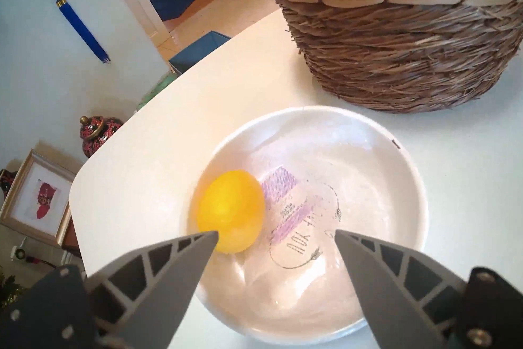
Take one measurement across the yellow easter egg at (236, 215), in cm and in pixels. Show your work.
Real size ≈ 4.6 cm
Edges: (209, 183), (256, 239)
Size in pixels = √((256 - 209)² + (239 - 183)²) = 73 px
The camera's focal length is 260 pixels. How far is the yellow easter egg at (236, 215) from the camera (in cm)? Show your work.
Distance from the camera = focal length × real size / size in pixels = 260 × 4.6 / 73 = 16.4 cm
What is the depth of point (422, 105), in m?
0.197
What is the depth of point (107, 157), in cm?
30.3
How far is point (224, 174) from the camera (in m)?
0.172
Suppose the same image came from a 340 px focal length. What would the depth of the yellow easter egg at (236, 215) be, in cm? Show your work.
Distance from the camera = focal length × real size / size in pixels = 340 × 4.6 / 73 = 21.4 cm
